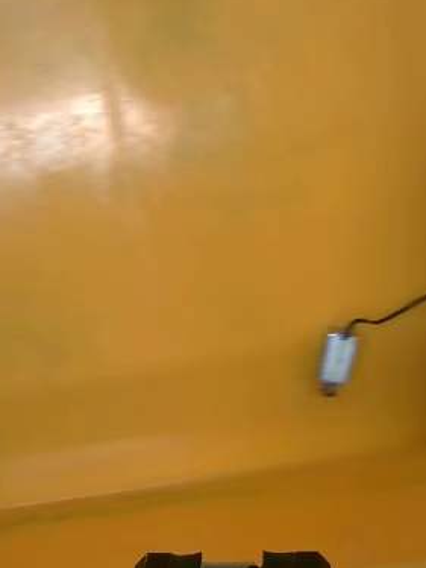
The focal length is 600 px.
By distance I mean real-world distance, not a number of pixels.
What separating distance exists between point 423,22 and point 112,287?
15.5cm

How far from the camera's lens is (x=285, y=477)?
0.257 m

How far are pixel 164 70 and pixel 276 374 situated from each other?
12.8 centimetres

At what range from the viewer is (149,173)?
233 millimetres

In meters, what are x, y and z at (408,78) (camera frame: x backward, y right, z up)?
(-0.220, 0.073, 0.077)

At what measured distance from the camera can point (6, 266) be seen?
244mm

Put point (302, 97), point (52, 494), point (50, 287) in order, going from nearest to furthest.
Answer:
point (302, 97), point (50, 287), point (52, 494)

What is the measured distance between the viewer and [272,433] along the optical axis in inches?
10.00

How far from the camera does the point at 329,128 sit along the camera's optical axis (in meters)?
0.225

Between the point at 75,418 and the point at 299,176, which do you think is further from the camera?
the point at 75,418

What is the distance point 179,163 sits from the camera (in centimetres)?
23.1

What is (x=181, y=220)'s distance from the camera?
23.6 cm

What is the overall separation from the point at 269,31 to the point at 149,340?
12.9 cm

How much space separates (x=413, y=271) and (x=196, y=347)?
3.67 inches

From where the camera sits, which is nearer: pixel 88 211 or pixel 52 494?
pixel 88 211

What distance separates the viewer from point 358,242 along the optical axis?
0.234 meters

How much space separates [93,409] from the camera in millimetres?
256

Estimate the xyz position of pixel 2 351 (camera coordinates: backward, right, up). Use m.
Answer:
(-0.252, -0.088, -0.028)

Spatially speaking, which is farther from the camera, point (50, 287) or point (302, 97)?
point (50, 287)

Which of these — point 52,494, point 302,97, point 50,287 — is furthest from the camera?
point 52,494

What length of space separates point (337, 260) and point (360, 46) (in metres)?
0.080

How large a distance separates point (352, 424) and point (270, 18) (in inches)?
6.49

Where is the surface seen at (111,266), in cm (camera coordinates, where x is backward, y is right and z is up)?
(-24.1, -4.1, 0.7)
